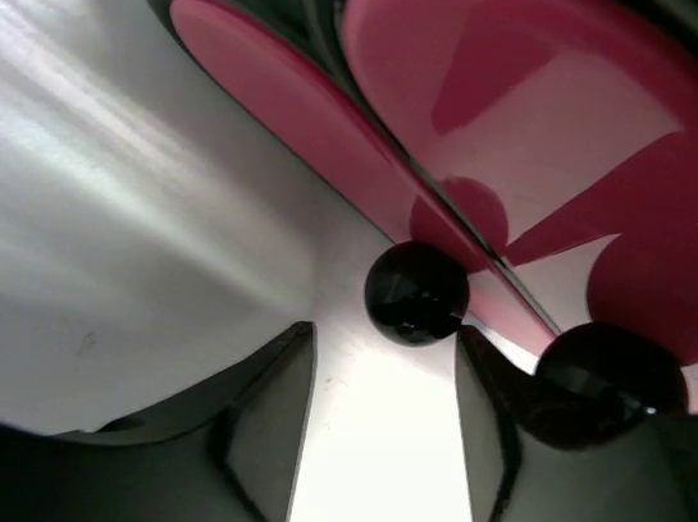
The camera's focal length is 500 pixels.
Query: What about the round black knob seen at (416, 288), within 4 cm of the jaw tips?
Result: yes
